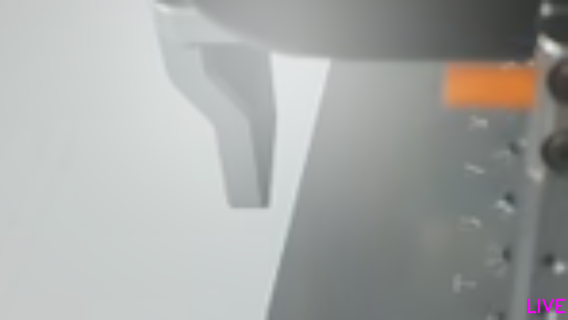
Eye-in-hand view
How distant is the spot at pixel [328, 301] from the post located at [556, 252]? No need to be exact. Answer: 7 in
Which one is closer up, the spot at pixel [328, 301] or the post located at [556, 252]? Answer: the post located at [556, 252]
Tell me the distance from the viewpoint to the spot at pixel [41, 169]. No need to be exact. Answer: 46 in
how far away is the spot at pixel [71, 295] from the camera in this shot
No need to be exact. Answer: 41 in
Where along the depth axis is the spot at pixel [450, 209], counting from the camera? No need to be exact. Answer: 11 in
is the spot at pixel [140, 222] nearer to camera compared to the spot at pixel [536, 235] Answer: no
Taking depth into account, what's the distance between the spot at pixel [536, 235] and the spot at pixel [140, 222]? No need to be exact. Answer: 40 in
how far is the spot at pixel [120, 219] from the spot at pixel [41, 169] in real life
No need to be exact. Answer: 5 in
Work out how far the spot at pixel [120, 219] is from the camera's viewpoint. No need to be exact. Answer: 43 in
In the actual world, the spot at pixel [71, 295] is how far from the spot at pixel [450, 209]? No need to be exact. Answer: 32 in
